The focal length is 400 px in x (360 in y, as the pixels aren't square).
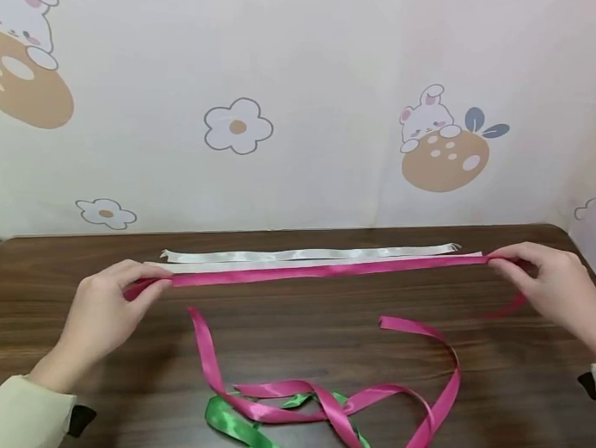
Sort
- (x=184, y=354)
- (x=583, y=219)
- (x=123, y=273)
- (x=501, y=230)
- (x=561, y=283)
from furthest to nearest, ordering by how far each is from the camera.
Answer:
(x=501, y=230), (x=583, y=219), (x=184, y=354), (x=123, y=273), (x=561, y=283)

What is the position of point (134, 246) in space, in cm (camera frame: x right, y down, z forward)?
(-26.9, 4.1, 67.8)

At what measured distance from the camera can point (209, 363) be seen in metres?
0.537

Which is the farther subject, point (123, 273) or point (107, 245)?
point (107, 245)

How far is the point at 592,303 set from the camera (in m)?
0.388

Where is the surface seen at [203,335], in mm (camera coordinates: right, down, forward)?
(-132, 174, 567)

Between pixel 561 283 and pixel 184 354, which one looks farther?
pixel 184 354

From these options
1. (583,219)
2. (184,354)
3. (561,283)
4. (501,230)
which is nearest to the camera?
(561,283)

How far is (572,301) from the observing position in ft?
1.278

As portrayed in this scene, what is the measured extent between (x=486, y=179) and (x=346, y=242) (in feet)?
0.847

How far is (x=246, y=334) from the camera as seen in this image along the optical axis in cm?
56.5

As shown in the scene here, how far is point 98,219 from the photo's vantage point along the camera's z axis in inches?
26.67

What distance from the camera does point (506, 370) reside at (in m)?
0.527

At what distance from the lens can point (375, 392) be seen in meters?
0.499

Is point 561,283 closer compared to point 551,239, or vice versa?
point 561,283

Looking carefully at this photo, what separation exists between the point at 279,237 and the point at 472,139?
0.357 meters

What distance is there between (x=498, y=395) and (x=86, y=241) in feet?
2.216

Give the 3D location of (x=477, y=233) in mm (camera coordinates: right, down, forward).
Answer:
(341, 20, 741)

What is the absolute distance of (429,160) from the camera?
0.612m

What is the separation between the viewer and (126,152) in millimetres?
552

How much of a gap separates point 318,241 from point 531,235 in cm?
39.9

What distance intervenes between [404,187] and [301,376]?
363 mm

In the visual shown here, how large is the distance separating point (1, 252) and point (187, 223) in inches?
11.99
